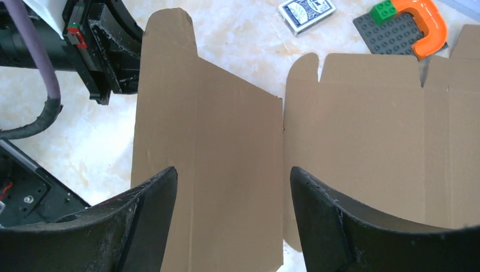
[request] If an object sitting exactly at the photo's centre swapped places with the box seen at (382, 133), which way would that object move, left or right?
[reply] right
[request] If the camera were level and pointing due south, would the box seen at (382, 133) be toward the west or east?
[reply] west
